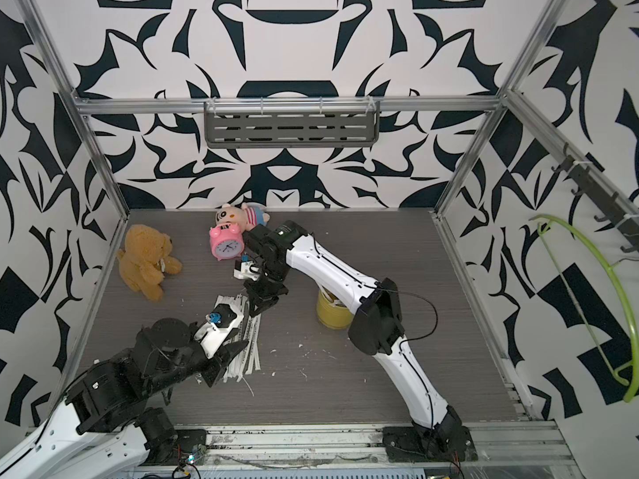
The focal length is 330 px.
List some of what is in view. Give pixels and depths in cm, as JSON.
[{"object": "green plastic hanger", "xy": [541, 226], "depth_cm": 80.3}, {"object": "brown teddy bear", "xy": [145, 258], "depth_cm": 88.1}, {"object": "aluminium base rail", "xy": [542, 445], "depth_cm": 77.7}]
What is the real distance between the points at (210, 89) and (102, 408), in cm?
80.8
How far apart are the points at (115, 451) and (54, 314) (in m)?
0.452
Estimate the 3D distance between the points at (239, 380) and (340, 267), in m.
0.430
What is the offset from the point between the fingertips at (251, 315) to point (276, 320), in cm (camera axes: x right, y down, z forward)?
6.7, 3.8, 11.2
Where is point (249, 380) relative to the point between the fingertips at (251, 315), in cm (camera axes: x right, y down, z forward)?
-0.4, 16.9, 0.7
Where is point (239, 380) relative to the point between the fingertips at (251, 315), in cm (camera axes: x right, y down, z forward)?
-2.9, 16.8, 0.3
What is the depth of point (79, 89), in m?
0.923
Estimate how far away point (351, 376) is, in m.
0.866
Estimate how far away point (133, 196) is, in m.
1.219
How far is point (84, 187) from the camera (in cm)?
103.1
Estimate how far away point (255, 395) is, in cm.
83.2
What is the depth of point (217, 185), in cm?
118.5
